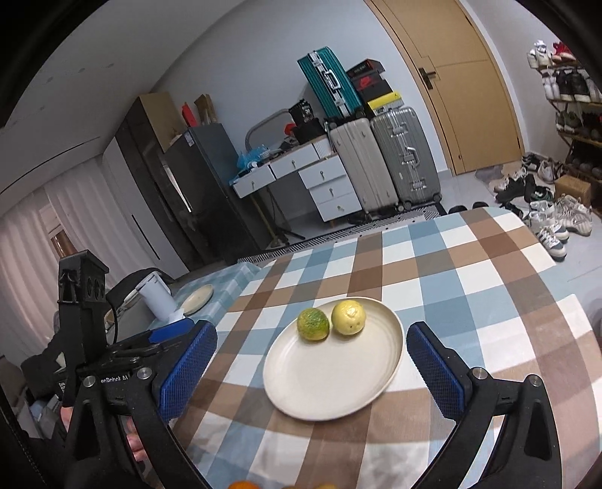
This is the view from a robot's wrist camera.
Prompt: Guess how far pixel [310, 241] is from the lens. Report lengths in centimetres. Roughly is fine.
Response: Maybe 234 centimetres.

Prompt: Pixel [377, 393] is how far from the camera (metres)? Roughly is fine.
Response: 0.21 metres, roughly.

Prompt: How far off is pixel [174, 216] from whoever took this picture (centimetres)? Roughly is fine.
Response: Close to 260 centimetres.

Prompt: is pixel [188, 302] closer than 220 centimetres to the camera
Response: Yes

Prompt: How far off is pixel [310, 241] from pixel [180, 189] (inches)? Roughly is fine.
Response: They're about 65 inches apart.

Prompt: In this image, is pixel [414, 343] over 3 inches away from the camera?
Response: Yes

